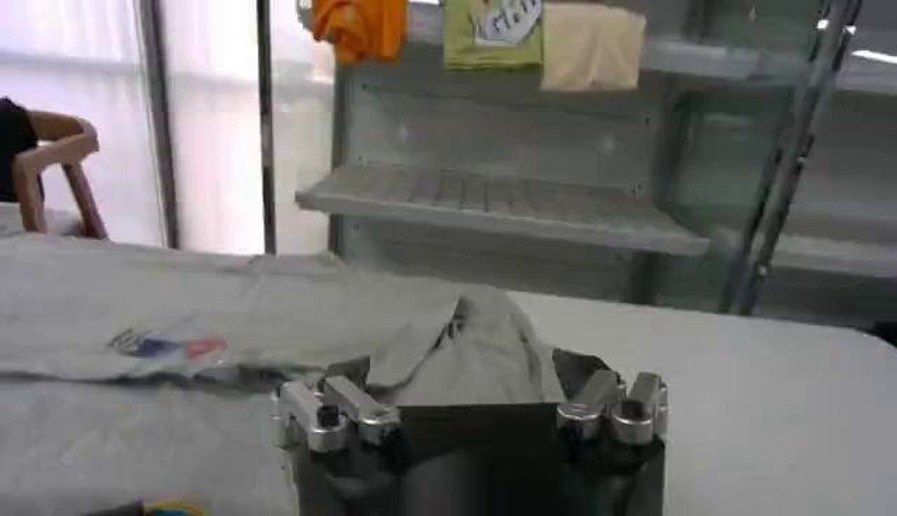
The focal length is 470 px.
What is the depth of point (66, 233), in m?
1.33
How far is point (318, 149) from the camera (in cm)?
134.4
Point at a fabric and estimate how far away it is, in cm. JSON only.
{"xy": [593, 31], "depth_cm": 87.3}
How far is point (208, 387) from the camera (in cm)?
28.9
